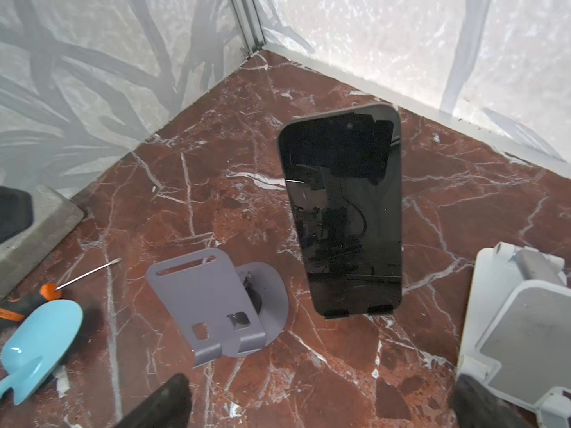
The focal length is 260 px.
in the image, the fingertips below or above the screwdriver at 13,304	below
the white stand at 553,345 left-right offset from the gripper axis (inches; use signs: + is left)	-5.3
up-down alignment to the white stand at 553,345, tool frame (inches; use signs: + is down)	1.2
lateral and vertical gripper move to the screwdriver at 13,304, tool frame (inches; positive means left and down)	[12.8, 4.0]
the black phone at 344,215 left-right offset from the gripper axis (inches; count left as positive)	-0.8
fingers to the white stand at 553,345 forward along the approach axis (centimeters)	4.4
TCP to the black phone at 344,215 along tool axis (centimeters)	9.9
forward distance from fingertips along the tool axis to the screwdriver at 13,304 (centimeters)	16.4
